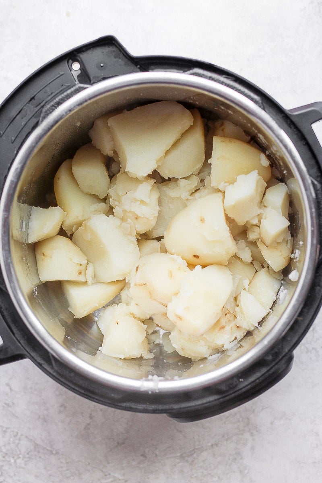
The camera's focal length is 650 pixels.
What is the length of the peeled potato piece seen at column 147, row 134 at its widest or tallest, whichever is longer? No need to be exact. Somewhere around 0.07 metres.
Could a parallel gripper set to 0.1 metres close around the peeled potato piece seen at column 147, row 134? yes
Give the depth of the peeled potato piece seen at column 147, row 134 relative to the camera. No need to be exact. Around 0.56 metres.
